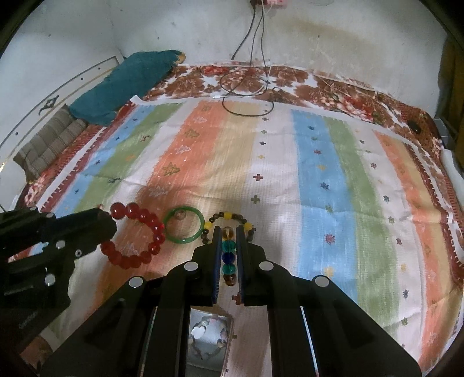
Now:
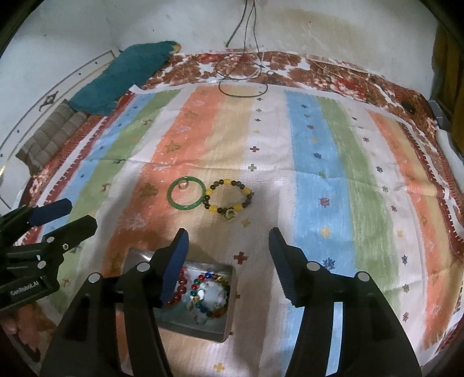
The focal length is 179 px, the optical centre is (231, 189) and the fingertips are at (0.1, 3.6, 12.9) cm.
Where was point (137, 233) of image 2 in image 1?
[130, 265]
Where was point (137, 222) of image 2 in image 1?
[130, 253]
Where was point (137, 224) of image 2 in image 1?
[131, 255]
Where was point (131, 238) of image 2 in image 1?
[124, 271]
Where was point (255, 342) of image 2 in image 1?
out of view
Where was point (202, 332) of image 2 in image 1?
[203, 368]
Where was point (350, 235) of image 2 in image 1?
[353, 273]
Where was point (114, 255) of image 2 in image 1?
[106, 287]
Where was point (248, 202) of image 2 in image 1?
[249, 239]
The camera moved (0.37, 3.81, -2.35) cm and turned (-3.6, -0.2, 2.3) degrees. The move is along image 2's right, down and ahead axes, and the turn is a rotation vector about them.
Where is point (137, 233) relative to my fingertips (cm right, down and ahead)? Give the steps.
Match in image 1: (130, 265)
Lens distortion: too large to triangulate
Estimated depth ≈ 26.6 cm
Right of the camera ≈ -15.8 cm
Down from the camera ≈ 7.3 cm
From the fingertips = (right, down, depth) − fingertips = (-15.8, 7.3, 26.6) − (0.1, 3.6, 12.9) = (-15.9, 3.7, 13.7) cm
Between the fingers? no
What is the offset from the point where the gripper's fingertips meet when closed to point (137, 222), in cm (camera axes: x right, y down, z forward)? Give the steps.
Match in image 1: (130, 253)
Lens distortion: too large to triangulate
Estimated depth ≈ 27.7 cm
Right of the camera ≈ -16.5 cm
Down from the camera ≈ 5.7 cm
From the fingertips = (right, down, depth) − fingertips = (-16.5, 5.7, 27.7) − (0.1, 3.6, 12.9) = (-16.6, 2.1, 14.8) cm
Between the fingers? no
